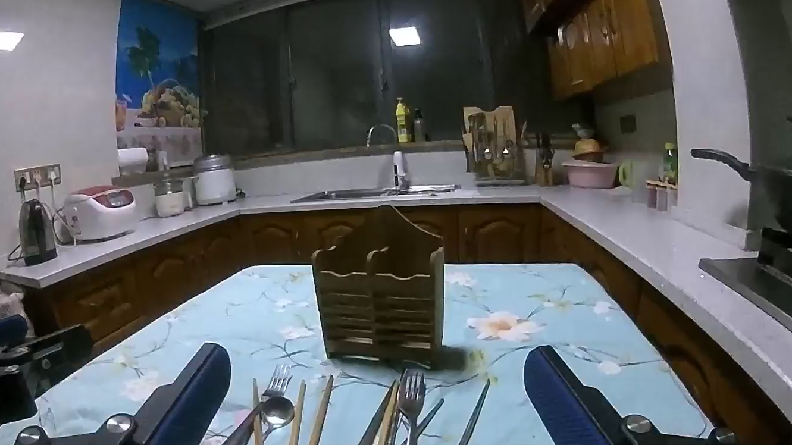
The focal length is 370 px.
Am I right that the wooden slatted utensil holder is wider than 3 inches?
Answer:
Yes.
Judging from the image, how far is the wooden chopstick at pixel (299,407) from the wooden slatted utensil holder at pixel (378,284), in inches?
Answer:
About 6.4 inches.
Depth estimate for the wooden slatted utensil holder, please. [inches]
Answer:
About 16.3 inches.
